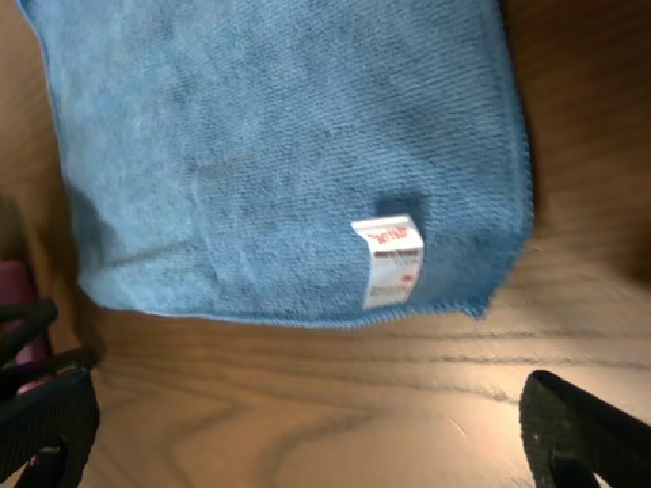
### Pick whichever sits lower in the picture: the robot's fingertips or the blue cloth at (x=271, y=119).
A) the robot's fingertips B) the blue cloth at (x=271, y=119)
A)

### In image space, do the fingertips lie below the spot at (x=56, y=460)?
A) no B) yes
A)

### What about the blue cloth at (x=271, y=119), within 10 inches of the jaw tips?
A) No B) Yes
B)

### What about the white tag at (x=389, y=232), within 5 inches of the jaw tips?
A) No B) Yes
B)

